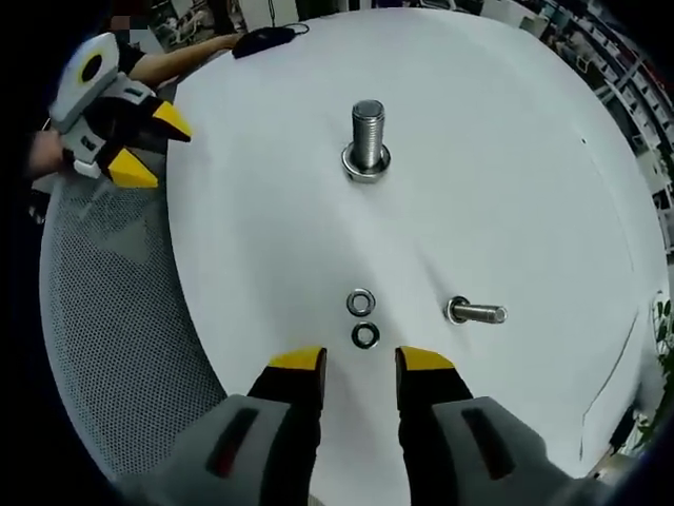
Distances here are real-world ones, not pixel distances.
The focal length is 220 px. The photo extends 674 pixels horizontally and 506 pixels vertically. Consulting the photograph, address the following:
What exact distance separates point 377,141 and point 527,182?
168 mm

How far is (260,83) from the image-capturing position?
214 millimetres

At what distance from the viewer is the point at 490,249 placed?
0.513 feet

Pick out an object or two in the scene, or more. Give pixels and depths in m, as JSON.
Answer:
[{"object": "bench", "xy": [527, 158], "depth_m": 0.173}]

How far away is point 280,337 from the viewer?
0.497 feet

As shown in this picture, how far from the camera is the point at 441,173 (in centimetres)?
17.2

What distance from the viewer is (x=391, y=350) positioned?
146 millimetres

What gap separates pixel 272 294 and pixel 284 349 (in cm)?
4.3

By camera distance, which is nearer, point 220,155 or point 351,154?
point 351,154

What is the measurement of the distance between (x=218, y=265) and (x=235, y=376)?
96 millimetres

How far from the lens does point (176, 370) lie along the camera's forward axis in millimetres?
130

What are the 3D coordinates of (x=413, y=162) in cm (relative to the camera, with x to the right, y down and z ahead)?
(5.4, -7.6, 17.5)

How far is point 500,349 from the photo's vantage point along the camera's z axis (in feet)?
0.46

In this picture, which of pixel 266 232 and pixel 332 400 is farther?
pixel 266 232

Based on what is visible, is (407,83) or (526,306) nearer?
(526,306)

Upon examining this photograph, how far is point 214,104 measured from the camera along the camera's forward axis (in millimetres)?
213

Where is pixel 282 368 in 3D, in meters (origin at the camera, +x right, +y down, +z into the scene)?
(-0.029, 0.050, 0.084)

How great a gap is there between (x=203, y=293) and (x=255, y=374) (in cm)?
8.2
